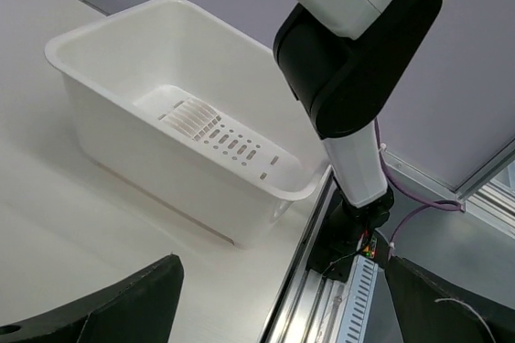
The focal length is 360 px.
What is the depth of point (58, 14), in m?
0.686
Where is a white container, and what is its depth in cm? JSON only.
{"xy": [186, 108], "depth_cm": 62.7}
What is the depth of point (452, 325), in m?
0.092
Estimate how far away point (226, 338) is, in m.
0.448
